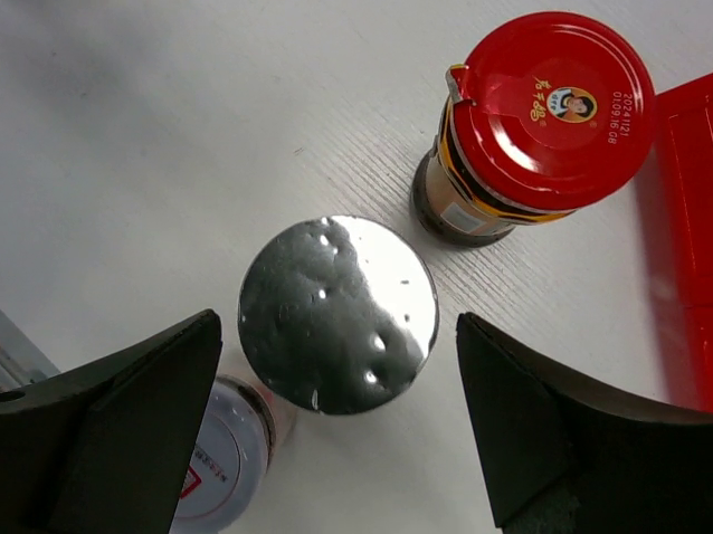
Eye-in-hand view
What's the z-distance of pixel 395,148 from the camera in metres? Reply in plain English.

From the viewpoint of this photo, pixel 395,148 is 0.275 m away.

Can you tell how far pixel 101,264 is from the camera in metres? Reply in plain English.

The image puts pixel 101,264 at a depth of 0.273 m.

dist pixel 154,50 to pixel 450,238 in metres? Reply in plain English.

distance from pixel 154,50 to pixel 450,238 is roughly 0.223 m

How far from the camera would you say pixel 444,486 is in metres? Reply in plain English.

From the viewpoint of this photo, pixel 444,486 is 0.262 m away.

What's the depth of pixel 577,304 in this frame in metres? Reply in plain English.

By my estimate, pixel 577,304 is 0.268 m from the camera.

